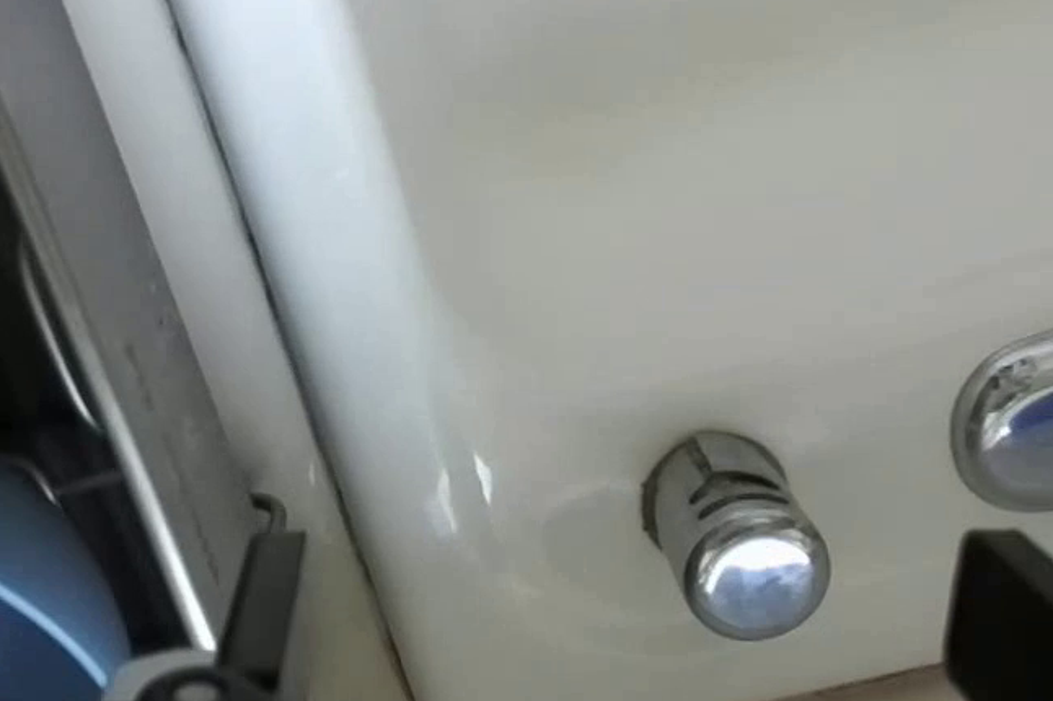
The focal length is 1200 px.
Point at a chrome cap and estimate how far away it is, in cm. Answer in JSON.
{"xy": [735, 535], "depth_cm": 32.3}
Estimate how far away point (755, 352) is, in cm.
35.5
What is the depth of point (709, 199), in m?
0.34
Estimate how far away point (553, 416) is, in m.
0.36
